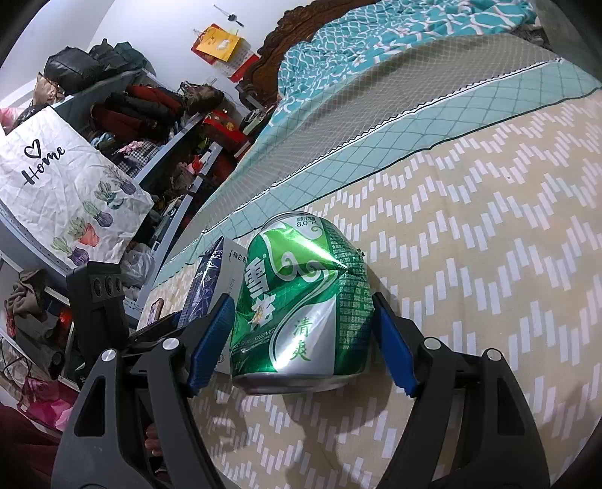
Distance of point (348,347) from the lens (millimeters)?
86 millimeters

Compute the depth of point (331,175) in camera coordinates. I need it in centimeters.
24.8 centimeters

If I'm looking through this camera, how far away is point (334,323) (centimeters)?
8.8 centimeters

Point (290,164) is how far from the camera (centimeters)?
36.7 centimeters

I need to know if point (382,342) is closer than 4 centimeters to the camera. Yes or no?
no

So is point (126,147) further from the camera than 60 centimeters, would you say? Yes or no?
yes

